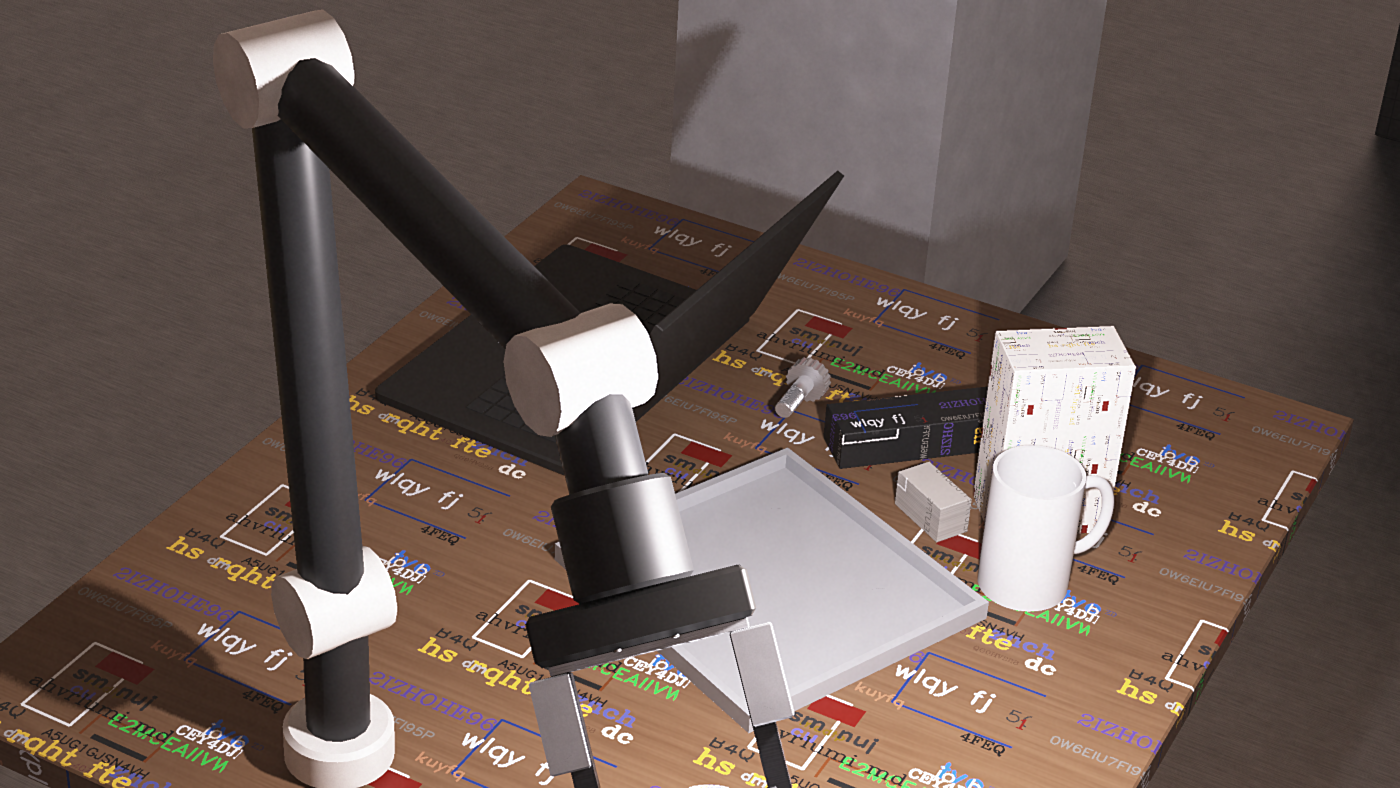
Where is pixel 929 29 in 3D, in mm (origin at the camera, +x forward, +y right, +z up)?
(3096, 277, 440)

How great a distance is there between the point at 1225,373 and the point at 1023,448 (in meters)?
1.649

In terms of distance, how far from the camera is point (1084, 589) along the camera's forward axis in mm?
2087

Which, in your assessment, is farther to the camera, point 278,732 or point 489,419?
point 489,419

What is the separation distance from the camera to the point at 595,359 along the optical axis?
145.2 centimetres

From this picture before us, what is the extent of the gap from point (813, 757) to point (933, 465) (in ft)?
1.148

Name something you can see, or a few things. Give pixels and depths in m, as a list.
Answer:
- box (933, 501): 2.117 m
- mug (1036, 526): 2.012 m

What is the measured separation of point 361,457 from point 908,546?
47.3 centimetres

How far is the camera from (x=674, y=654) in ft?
6.477

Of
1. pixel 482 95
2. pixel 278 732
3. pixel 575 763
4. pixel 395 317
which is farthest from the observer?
pixel 482 95

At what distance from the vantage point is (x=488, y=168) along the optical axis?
13.147 feet

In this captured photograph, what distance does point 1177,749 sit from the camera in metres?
2.963

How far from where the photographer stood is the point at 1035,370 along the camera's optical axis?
2.046 metres

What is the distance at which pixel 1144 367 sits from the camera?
2.367 metres

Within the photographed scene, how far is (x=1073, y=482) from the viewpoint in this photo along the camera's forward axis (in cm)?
204.9

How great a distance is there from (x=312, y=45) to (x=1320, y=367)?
93.14 inches

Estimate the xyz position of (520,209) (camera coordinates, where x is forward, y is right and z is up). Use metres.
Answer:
(3.907, -0.273, 0.281)

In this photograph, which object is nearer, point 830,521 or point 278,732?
point 278,732
